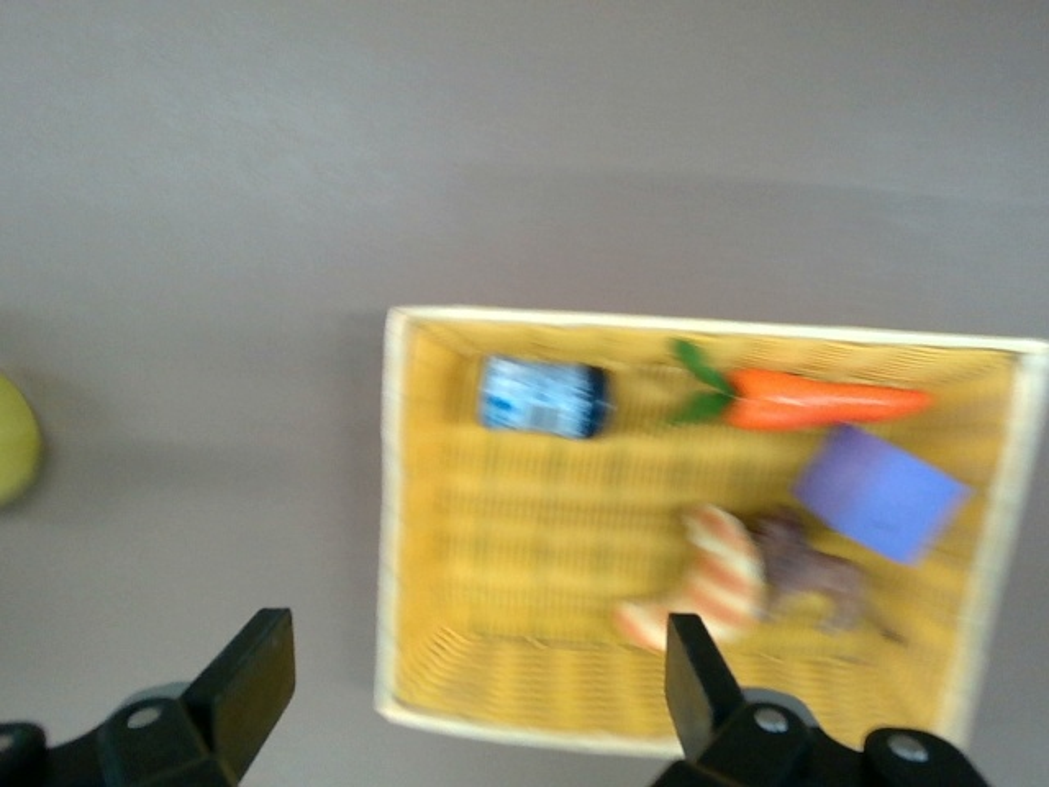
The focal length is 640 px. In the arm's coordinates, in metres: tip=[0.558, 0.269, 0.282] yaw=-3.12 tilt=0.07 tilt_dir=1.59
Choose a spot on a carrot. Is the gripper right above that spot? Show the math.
Carrot: pixel (774, 400)
Where the gripper would land: (507, 422)
Error right in the picture: about 0.170 m
Error up in the picture: about 0.008 m
Picture right, in the arm's axes = (cos(yaw), sin(yaw)) = (cos(-3.12), sin(-3.12)) = (-1.000, -0.022)
Picture up, in the arm's axes = (-sin(yaw), cos(yaw)) = (0.022, -1.000)
Move = error right * picture right + error up * picture up = 0.170 * (-1.000, -0.022) + 0.008 * (0.022, -1.000) = (-0.170, -0.012) m
Goal = tip + move = (0.558, 0.269) + (-0.170, -0.012) = (0.388, 0.257) m
Length of the move = sqrt((-0.170)^2 + (-0.012)^2) = 0.170 m
Lined up (within 0.02 m)? 0.170 >= 0.02, so no
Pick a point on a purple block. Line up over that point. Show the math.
Purple block: pixel (876, 492)
Where the gripper would land: (507, 422)
Error right in the picture: about 0.229 m
Error up in the picture: about -0.046 m
Picture right, in the arm's axes = (cos(yaw), sin(yaw)) = (cos(-3.12), sin(-3.12)) = (-1.000, -0.022)
Picture up, in the arm's axes = (-sin(yaw), cos(yaw)) = (0.022, -1.000)
Move = error right * picture right + error up * picture up = 0.229 * (-1.000, -0.022) + (-0.046) * (0.022, -1.000) = (-0.230, 0.041) m
Goal = tip + move = (0.558, 0.269) + (-0.230, 0.041) = (0.328, 0.310) m
Length of the move = sqrt((-0.230)^2 + 0.041^2) = 0.234 m
Lined up before moving (within 0.02 m)? 0.234 >= 0.02, so no
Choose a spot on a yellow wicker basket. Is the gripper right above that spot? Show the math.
Yellow wicker basket: pixel (518, 533)
Where the gripper would land: (507, 422)
Error right in the picture: about 0.005 m
Error up in the picture: about -0.095 m
Picture right, in the arm's axes = (cos(yaw), sin(yaw)) = (cos(-3.12), sin(-3.12)) = (-1.000, -0.022)
Picture up, in the arm's axes = (-sin(yaw), cos(yaw)) = (0.022, -1.000)
Move = error right * picture right + error up * picture up = 0.005 * (-1.000, -0.022) + (-0.095) * (0.022, -1.000) = (-0.007, 0.095) m
Goal = tip + move = (0.558, 0.269) + (-0.007, 0.095) = (0.551, 0.364) m
Length of the move = sqrt((-0.007)^2 + 0.095^2) = 0.095 m
Lined up (within 0.02 m)? 0.095 >= 0.02, so no
